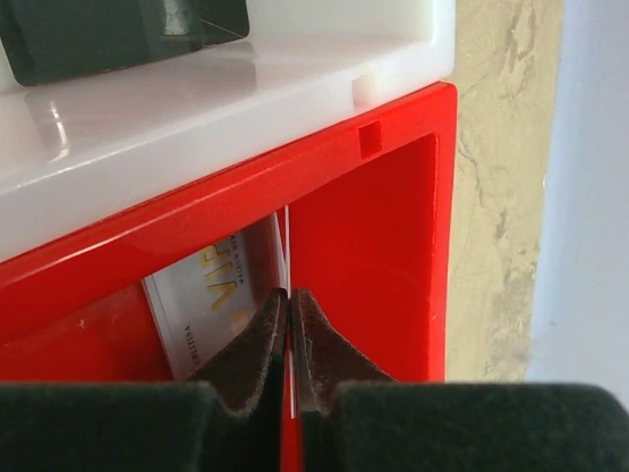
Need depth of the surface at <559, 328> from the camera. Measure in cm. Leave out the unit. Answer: 49.2
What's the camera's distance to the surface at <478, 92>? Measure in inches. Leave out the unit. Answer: 11.3
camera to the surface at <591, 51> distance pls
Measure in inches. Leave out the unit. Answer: 14.4
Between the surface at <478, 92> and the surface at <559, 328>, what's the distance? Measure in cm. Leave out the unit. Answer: 30.6
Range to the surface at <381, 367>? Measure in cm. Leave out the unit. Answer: 17.5
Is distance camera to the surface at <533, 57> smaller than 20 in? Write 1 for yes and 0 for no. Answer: 1
